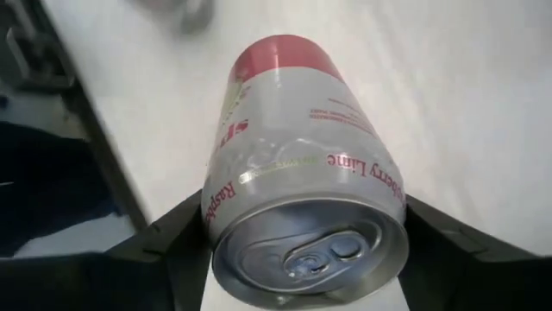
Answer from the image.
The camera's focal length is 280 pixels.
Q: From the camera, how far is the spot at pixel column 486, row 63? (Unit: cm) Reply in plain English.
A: Relative to the camera, the spot at pixel column 486, row 63 sits at a depth of 23.7 cm.
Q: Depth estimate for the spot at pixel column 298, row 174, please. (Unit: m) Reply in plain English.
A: The spot at pixel column 298, row 174 has a depth from the camera of 0.063 m.
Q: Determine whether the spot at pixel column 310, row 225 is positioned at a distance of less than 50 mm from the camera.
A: No.
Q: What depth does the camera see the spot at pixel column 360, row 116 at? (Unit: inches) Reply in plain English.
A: The depth of the spot at pixel column 360, row 116 is 3.5 in.
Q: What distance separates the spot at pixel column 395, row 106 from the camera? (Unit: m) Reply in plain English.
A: The estimated depth of the spot at pixel column 395, row 106 from the camera is 0.247 m.
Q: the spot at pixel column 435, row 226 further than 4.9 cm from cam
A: Yes.
